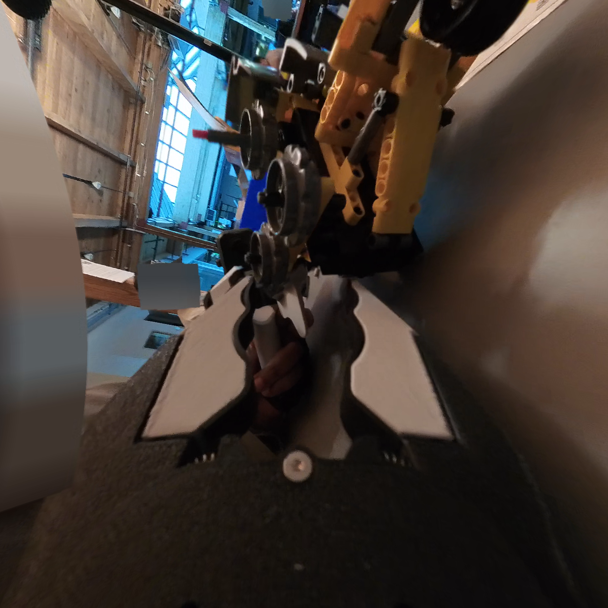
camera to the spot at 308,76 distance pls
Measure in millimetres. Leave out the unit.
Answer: 131
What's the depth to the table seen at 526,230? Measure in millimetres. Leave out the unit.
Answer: 98
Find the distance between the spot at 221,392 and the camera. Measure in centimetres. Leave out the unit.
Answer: 7.1
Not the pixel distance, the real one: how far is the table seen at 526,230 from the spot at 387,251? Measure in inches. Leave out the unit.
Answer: 2.2
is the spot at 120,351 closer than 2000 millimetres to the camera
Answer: no
